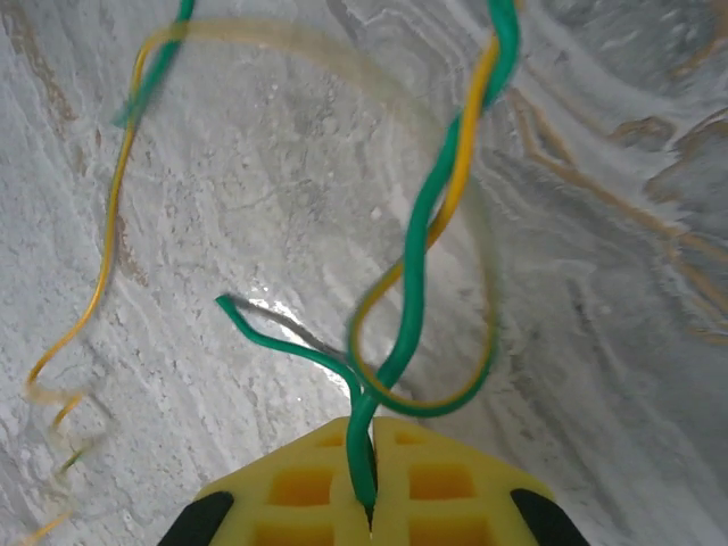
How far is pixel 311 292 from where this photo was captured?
0.112 m

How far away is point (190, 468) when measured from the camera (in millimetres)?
131

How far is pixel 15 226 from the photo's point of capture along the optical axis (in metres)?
0.144

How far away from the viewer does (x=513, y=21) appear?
89 millimetres

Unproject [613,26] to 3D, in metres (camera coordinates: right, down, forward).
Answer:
(0.048, -0.048, 0.085)

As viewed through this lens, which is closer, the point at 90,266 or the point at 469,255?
the point at 469,255

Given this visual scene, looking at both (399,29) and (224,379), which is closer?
(399,29)

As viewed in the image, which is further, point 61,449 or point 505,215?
point 61,449

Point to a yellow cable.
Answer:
[108, 243]

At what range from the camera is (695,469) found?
0.088 meters

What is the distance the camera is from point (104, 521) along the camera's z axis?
0.476 ft

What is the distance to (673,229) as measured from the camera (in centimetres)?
8.5

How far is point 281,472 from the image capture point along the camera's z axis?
0.232 ft

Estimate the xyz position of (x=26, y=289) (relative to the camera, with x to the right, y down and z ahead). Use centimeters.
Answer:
(-11.2, 0.5, 14.5)

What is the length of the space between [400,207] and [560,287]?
3.9 centimetres

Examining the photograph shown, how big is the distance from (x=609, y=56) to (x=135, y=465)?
16.6cm

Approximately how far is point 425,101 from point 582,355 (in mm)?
64

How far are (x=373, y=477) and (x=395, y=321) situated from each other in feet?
0.141
